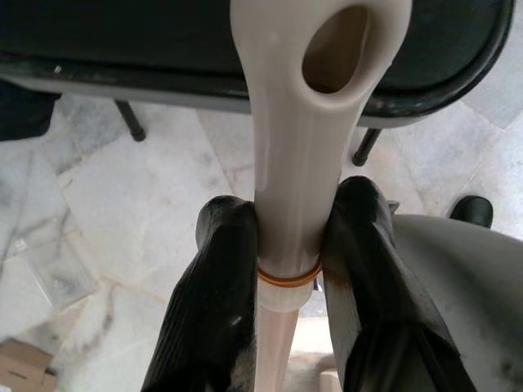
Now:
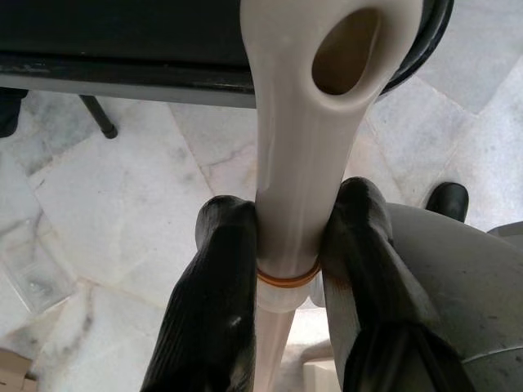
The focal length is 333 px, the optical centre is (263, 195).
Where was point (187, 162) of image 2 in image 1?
[212, 167]
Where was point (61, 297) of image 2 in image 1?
[83, 295]
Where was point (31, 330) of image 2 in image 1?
[53, 326]
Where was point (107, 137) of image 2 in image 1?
[135, 140]
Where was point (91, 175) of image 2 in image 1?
[117, 177]
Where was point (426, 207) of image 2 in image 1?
[450, 220]
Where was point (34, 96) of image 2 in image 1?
[67, 98]
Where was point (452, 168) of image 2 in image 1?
[477, 182]
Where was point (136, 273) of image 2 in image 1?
[158, 274]
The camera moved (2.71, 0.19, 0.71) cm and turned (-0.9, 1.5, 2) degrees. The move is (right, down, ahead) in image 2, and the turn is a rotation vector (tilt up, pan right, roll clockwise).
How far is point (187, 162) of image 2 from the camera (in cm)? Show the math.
In image 1: (212, 167)
Lens distortion: small
Without the rotation = (212, 167) rotated by (0.9, -1.5, -2) degrees = (202, 164)
Shift in x = 202 − 187 = 15 px
Pixels from centre = 202 − 263 = -61 px
Depth = (focal length × move right − pixels from centre × move ahead) / shift = (333 × 2.71 − (-61) × 0.71) / 15 = (902.43 − (-43.31)) / 15 = 945.74 / 15 = 63.0 cm
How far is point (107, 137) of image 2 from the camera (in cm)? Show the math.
In image 1: (135, 140)
Lens distortion: small
Without the rotation = (135, 140) rotated by (0.9, -1.5, -2) degrees = (123, 139)
Shift in x = 123 − 107 = 16 px
Pixels from centre = 123 − 263 = -140 px
Depth = (focal length × move right − pixels from centre × move ahead) / shift = (333 × 2.71 − (-140) × 0.71) / 16 = (902.43 − (-99.4)) / 16 = 1001.83 / 16 = 62.6 cm
